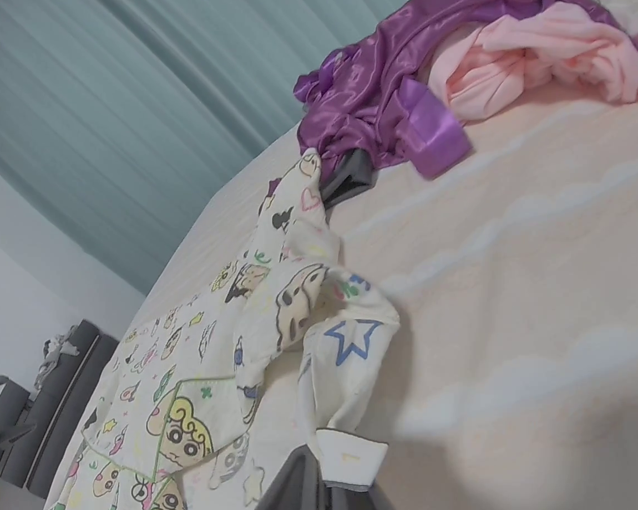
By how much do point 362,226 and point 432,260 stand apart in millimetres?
86

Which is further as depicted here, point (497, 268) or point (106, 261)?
point (106, 261)

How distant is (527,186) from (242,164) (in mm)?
1586

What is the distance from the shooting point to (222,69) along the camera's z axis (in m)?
1.24

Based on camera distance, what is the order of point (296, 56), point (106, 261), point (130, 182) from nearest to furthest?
point (296, 56), point (130, 182), point (106, 261)

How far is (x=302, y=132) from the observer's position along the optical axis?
346 millimetres

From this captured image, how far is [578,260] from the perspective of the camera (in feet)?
0.30

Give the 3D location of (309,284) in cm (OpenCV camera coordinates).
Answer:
(-0.4, 1.3, 13.0)

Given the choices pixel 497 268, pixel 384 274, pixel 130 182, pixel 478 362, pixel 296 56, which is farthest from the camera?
pixel 130 182

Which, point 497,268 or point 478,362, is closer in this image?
point 478,362

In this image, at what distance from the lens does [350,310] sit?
4.86 inches

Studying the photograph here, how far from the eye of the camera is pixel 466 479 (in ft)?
0.21

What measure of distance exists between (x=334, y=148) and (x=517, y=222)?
21.6cm

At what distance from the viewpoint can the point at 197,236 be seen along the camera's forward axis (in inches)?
32.23

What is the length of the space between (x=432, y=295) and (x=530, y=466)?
8.3cm

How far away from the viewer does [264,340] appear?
133 mm

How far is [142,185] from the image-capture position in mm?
1634

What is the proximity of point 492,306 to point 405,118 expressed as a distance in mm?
167

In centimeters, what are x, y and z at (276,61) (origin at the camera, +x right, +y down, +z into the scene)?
(-19.3, -91.3, 123.1)

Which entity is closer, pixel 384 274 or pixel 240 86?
pixel 384 274

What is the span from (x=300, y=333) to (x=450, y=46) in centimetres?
26.0

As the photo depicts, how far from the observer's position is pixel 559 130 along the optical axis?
149 millimetres

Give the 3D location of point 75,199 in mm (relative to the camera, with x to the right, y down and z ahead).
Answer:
(-1705, -447, 1649)
